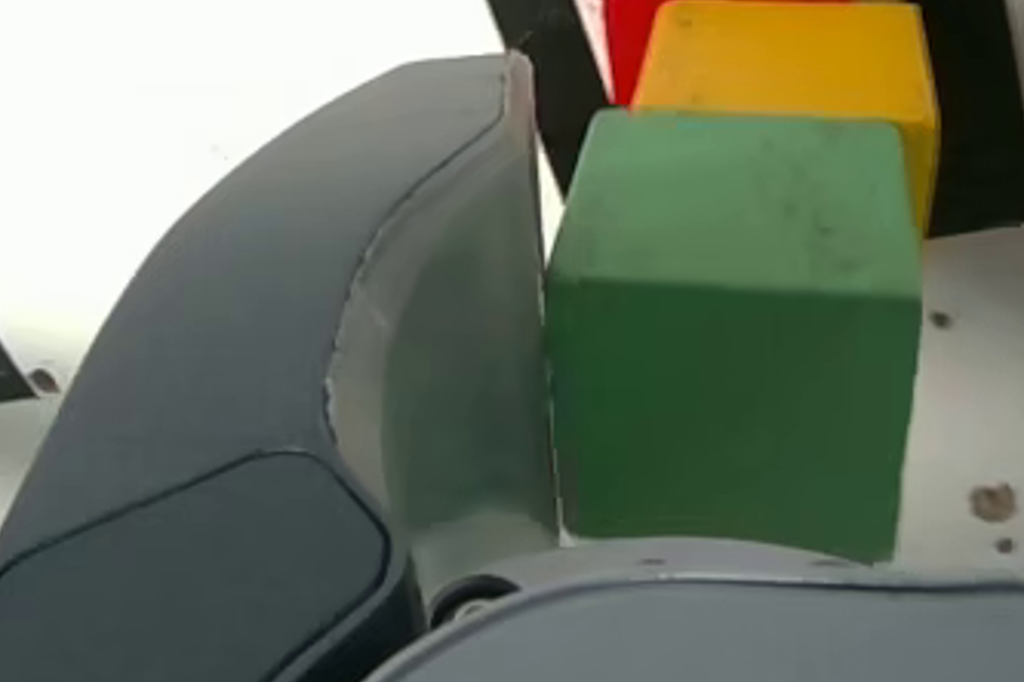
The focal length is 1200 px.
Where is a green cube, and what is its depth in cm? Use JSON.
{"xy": [730, 324], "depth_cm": 11.9}
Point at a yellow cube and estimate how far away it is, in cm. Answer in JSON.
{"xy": [764, 56], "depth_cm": 17.5}
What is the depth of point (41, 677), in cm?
6.3
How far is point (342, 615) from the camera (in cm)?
6.5
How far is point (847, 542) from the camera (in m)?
0.12
